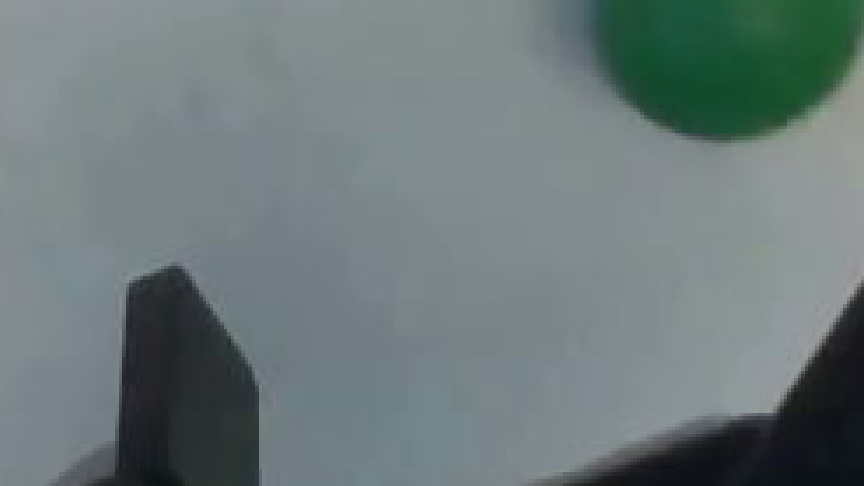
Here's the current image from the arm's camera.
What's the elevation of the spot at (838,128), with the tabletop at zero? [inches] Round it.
0 in
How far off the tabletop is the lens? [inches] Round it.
12 in
